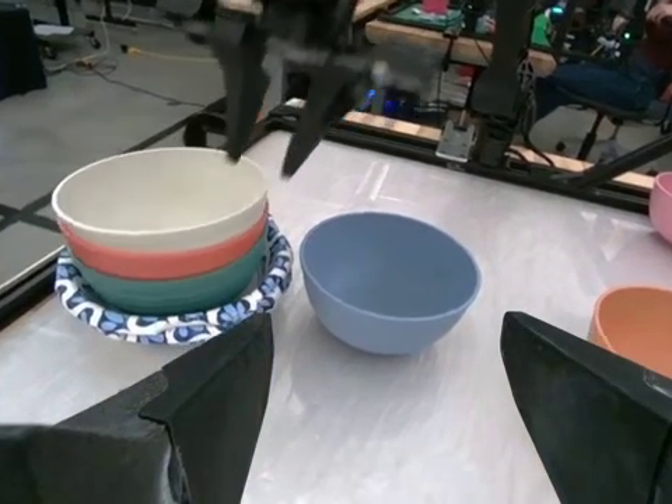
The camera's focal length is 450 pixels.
The cream bowl located at <160, 196> lies roughly 0.35 m from the fingertips.
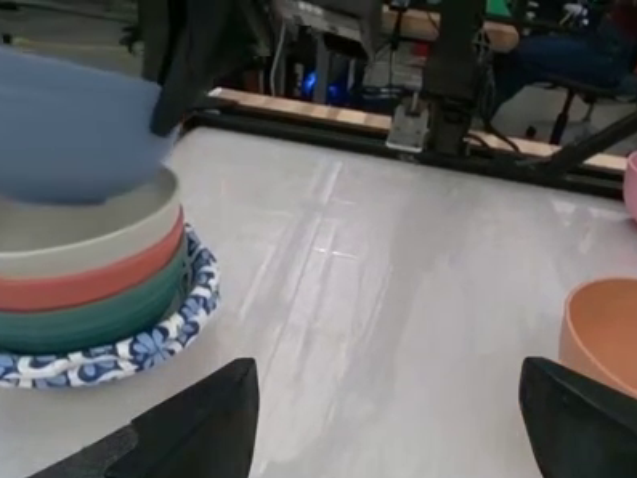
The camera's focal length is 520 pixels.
The blue bowl located at <18, 119> lies roughly 0.23 m from the fingertips.
